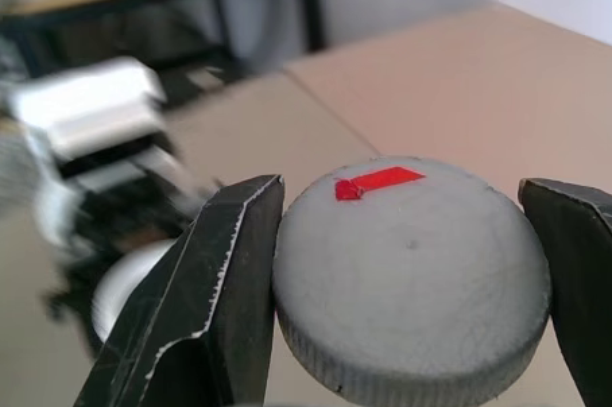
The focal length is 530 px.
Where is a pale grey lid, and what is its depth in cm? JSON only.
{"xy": [413, 287], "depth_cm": 8.1}
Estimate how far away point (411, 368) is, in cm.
7.1
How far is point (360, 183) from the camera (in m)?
0.10
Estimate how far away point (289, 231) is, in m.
0.09
